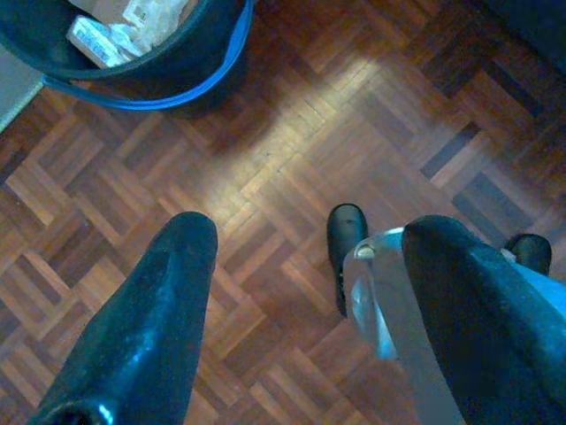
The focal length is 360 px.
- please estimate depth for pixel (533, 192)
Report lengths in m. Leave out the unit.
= 0.593
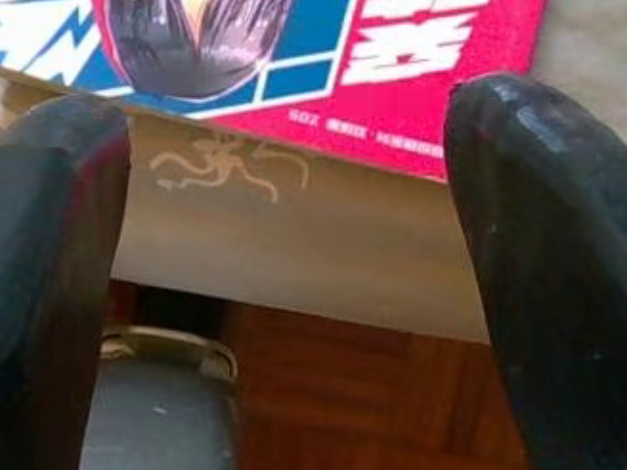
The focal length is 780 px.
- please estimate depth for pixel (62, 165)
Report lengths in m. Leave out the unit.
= 0.072
